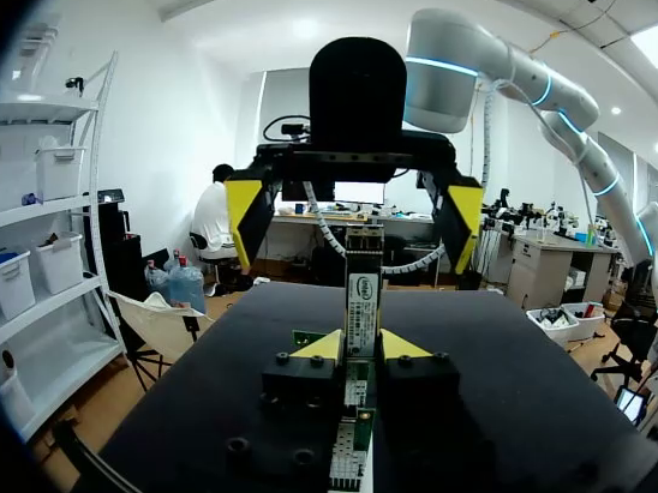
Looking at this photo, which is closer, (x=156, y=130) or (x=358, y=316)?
(x=358, y=316)

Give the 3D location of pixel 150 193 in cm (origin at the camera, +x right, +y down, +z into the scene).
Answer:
(-168.0, -46.1, 188.9)

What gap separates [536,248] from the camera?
54.33 inches

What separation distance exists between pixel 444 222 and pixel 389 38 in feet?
9.159

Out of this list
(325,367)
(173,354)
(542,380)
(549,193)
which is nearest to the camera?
(325,367)

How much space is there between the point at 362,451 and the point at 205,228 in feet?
7.333

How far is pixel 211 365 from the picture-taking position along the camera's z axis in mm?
337

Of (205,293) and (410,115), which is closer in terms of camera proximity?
(410,115)

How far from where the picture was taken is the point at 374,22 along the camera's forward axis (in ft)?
5.369

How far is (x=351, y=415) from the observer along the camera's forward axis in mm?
115

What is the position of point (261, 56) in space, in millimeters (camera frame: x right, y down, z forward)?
(-913, -2278, 2368)

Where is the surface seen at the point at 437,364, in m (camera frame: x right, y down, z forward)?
(0.037, 0.043, 0.077)

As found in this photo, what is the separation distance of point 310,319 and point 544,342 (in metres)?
0.492

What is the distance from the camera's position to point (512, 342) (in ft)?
1.204

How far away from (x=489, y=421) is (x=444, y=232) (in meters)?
0.288

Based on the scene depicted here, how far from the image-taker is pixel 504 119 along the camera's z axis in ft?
7.552

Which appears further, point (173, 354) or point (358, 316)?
point (173, 354)

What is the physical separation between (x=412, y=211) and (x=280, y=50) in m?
2.486

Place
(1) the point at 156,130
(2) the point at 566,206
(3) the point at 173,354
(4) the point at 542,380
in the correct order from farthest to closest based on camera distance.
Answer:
1. (2) the point at 566,206
2. (1) the point at 156,130
3. (3) the point at 173,354
4. (4) the point at 542,380

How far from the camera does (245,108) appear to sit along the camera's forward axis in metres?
2.940

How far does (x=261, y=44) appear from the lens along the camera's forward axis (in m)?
2.090

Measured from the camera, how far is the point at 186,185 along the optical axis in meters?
2.367

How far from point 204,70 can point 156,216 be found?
68.00 inches
